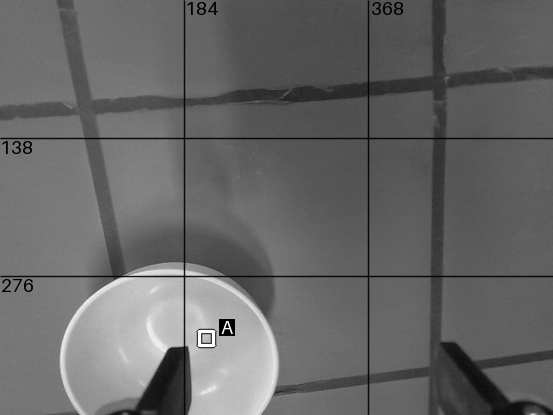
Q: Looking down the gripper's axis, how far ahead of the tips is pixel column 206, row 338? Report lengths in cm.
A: 13.8
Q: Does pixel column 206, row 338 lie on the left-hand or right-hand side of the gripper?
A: left
